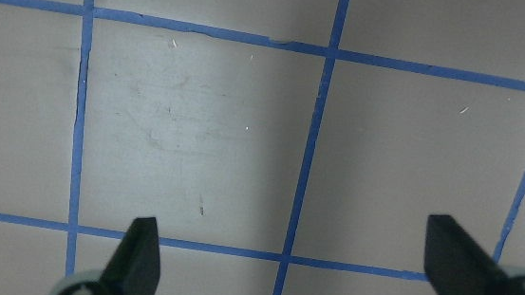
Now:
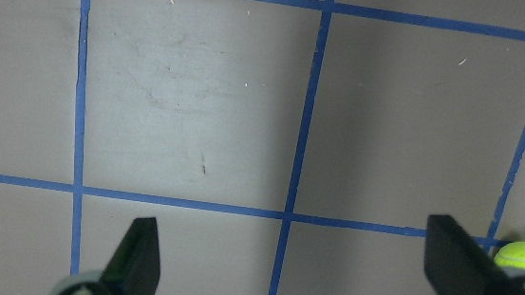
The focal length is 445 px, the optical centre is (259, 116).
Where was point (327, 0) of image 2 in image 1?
[331, 47]
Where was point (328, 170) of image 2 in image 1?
[328, 213]
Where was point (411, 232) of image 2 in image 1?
[409, 276]
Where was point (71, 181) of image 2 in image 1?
[66, 220]
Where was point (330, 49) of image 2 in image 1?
[333, 95]
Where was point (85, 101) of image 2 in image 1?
[83, 140]
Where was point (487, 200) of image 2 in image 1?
[485, 245]
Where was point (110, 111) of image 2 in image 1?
[108, 151]
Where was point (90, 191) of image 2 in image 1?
[85, 230]
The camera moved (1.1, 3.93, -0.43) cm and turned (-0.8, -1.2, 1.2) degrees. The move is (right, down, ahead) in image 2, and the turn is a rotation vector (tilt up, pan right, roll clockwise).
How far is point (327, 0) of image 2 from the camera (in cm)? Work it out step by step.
Match in image 1: (331, 47)
Lens distortion: small
Without the rotation = (331, 47) rotated by (0.8, 1.2, -1.2) degrees = (339, 39)
Disparity in y = 39 - 0 = 39 px
Pixels from centre = 39 - 116 = -77 px
Depth = (focal length * move down - pixels from centre * move ahead) / disparity = (445 * 3.93 - (-77) * (-0.43)) / 39 = (1748.85 - 33.11) / 39 = 1715.74 / 39 = 44.0 cm
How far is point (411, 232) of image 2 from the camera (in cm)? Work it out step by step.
Match in image 1: (409, 276)
Lens distortion: small
Without the rotation = (409, 276) rotated by (0.8, 1.2, -1.2) degrees = (422, 267)
Disparity in y = 267 - 232 = 35 px
Pixels from centre = 267 - 116 = 151 px
Depth = (focal length * move down - pixels from centre * move ahead) / disparity = (445 * 3.93 - 151 * (-0.43)) / 35 = (1748.85 - (-64.93)) / 35 = 1813.78 / 35 = 51.8 cm
